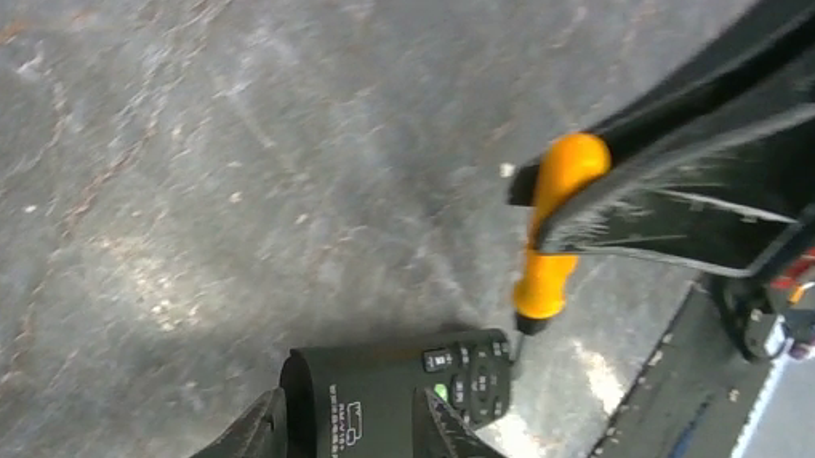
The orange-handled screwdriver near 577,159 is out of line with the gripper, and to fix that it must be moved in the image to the left.
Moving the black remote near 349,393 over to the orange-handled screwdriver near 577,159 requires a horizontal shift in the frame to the right.
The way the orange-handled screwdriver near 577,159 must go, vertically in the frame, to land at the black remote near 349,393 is down.
